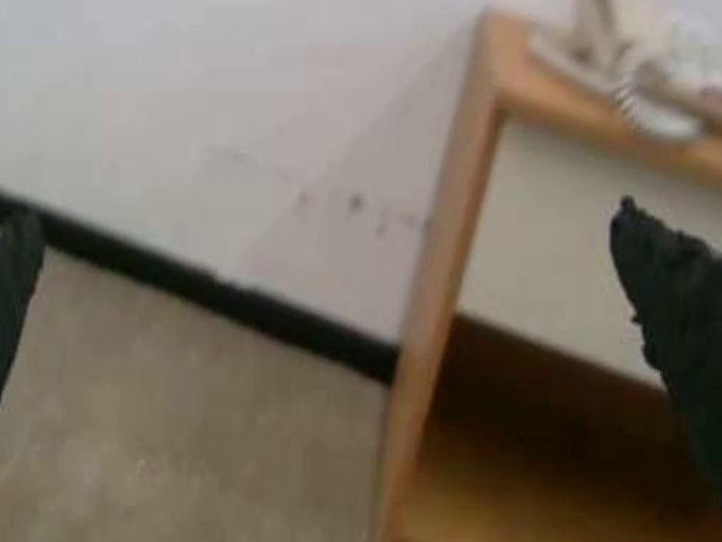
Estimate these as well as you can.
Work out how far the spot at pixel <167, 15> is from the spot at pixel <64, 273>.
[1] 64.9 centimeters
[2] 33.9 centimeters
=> 2
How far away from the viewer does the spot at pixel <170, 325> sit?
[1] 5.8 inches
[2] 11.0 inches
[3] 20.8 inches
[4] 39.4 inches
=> 4
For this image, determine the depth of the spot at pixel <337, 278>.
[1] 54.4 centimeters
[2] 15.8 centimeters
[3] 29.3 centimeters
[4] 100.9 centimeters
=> 4
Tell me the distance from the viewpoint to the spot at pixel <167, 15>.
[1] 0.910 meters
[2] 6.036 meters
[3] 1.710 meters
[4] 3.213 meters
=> 1
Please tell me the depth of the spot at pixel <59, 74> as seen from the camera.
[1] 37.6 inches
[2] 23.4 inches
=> 1
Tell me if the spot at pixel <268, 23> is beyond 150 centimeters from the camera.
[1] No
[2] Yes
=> 1
